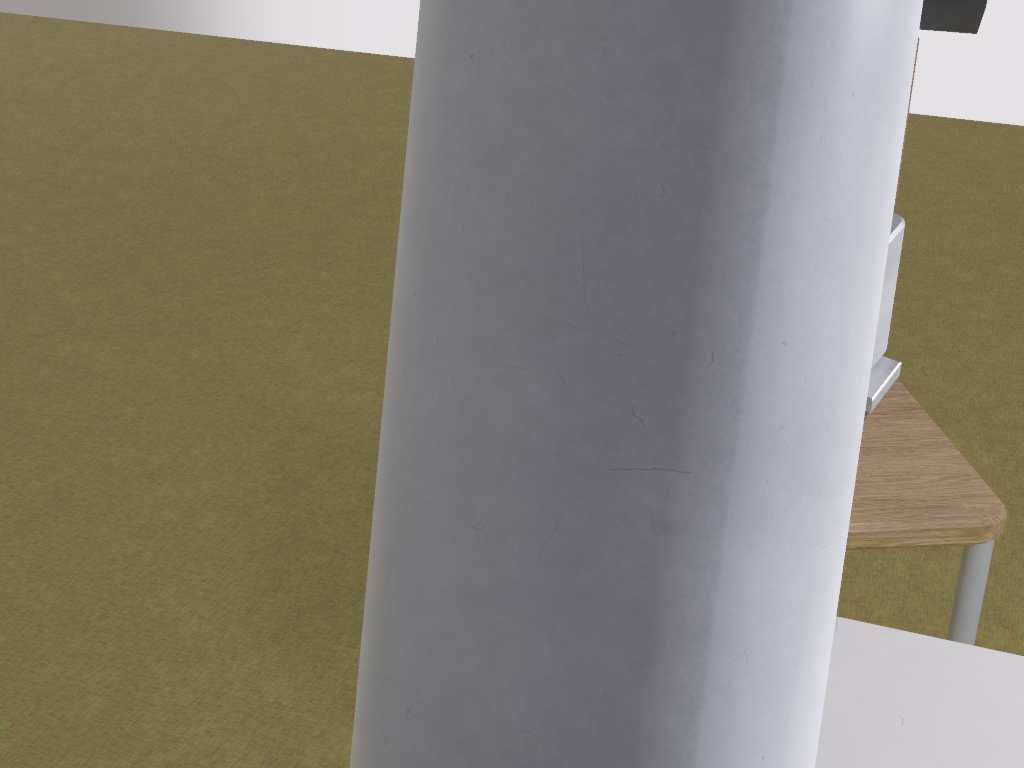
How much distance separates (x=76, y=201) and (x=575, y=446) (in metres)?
3.656

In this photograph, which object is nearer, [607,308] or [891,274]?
[607,308]

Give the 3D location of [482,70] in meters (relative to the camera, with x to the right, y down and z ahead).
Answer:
(-0.005, -0.048, 0.226)

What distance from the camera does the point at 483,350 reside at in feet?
0.750

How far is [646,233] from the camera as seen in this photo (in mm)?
217

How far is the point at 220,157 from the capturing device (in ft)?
13.309

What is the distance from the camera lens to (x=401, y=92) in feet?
15.646

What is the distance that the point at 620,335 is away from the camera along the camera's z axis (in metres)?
0.219

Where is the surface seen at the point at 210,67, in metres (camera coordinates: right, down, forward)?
(-1.026, -1.077, 5.006)

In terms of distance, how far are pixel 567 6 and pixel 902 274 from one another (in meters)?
3.285

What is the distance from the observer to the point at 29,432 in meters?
2.544

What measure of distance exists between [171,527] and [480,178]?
212.4 cm

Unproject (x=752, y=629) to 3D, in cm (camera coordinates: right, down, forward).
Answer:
(3.8, 3.9, 23.3)

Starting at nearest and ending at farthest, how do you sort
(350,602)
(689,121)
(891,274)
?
(689,121) < (891,274) < (350,602)

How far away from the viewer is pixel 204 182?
3.849 meters

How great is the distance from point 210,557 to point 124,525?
0.564 ft

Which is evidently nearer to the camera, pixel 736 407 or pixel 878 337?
pixel 736 407

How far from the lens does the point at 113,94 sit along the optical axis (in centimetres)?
464.3

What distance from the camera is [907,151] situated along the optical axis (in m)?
4.306

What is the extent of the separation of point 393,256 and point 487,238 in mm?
3182

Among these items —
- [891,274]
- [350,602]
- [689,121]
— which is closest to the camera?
[689,121]

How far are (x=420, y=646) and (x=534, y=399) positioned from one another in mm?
48

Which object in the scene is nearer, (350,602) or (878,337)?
(878,337)
